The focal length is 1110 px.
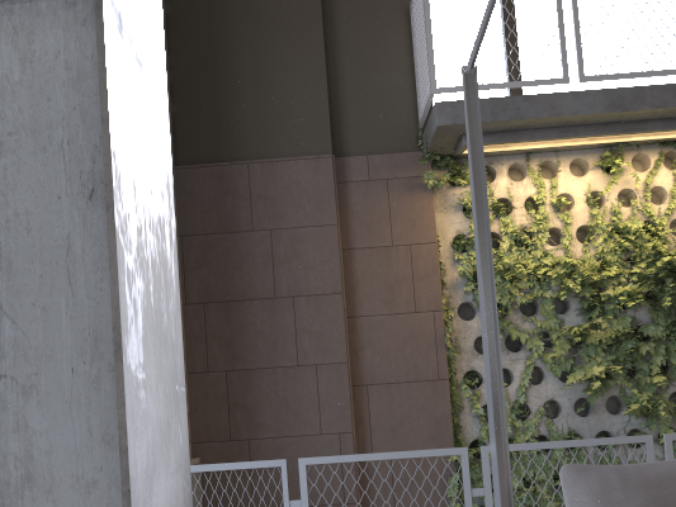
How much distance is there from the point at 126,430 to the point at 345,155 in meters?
7.38

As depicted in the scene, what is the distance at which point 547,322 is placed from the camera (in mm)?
8266

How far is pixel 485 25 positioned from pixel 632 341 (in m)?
4.02

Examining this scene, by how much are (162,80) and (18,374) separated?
62 cm

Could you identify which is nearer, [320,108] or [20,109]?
[20,109]

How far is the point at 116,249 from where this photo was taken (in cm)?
104

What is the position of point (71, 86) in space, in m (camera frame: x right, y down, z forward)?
(-0.25, -0.16, 1.06)

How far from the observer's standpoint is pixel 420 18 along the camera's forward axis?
26.1 ft

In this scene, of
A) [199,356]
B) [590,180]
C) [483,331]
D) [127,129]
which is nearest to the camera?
[127,129]

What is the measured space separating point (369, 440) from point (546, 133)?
8.12ft

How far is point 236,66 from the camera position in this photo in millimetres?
8298

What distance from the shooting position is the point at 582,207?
8435 mm

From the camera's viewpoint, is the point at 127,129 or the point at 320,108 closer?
the point at 127,129

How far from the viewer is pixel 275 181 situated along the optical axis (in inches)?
321

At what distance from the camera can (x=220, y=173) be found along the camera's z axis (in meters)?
8.16

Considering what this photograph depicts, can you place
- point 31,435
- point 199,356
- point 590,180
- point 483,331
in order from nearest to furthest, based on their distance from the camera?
point 31,435 → point 483,331 → point 199,356 → point 590,180

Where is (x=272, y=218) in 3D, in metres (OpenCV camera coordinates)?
(-0.48, -0.25, 8.11)

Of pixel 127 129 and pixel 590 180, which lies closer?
pixel 127 129

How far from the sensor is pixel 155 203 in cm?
135

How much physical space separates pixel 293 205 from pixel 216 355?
122cm

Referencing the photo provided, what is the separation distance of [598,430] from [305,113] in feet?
10.3

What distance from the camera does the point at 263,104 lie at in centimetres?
826

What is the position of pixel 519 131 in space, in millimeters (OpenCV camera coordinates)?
(1229, -826, 7762)
